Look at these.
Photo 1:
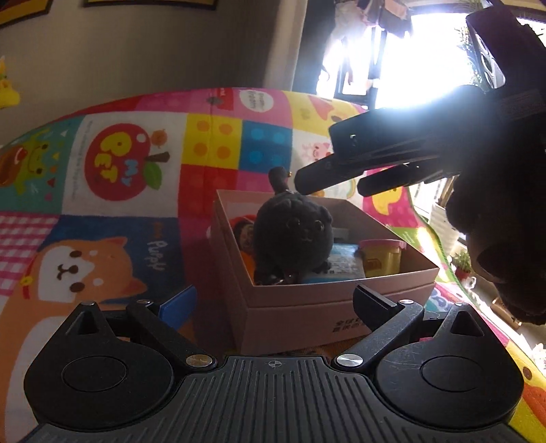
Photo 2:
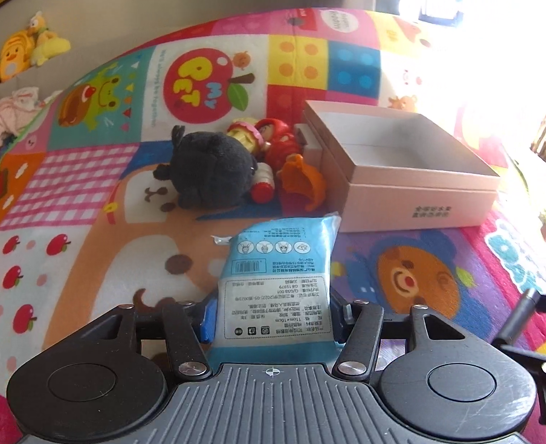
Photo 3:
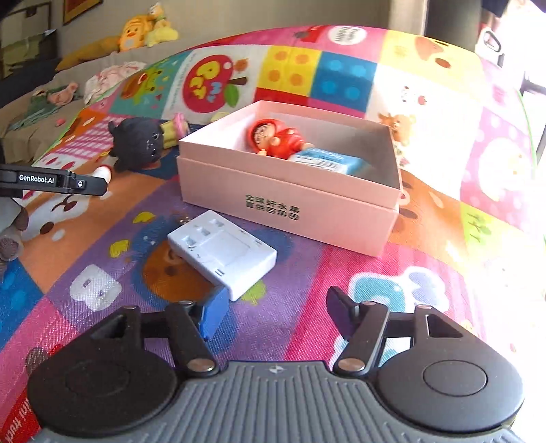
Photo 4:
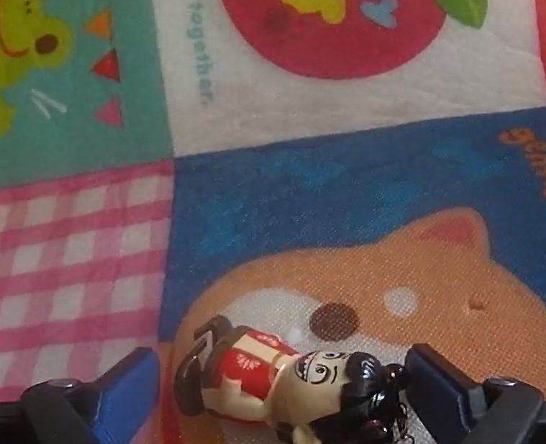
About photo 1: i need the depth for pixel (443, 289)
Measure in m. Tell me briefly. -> Pixel (443, 289) sits 0.315 m from the camera.
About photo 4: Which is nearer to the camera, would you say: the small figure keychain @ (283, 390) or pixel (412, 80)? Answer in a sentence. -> Comparing the small figure keychain @ (283, 390) with pixel (412, 80), the nearer to the camera is the small figure keychain @ (283, 390).
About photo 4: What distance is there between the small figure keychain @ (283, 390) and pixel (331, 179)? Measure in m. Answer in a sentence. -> The real-world distance between the small figure keychain @ (283, 390) and pixel (331, 179) is approximately 0.120 m.
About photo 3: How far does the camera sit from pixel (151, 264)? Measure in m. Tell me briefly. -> The depth of pixel (151, 264) is 0.191 m.
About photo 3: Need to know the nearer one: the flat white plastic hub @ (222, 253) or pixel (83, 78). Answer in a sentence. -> Depth-wise, of the flat white plastic hub @ (222, 253) and pixel (83, 78), the nearer is the flat white plastic hub @ (222, 253).
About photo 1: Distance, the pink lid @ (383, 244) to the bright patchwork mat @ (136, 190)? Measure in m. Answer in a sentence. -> The bright patchwork mat @ (136, 190) lies at a distance from the pink lid @ (383, 244) of about 0.357 m.
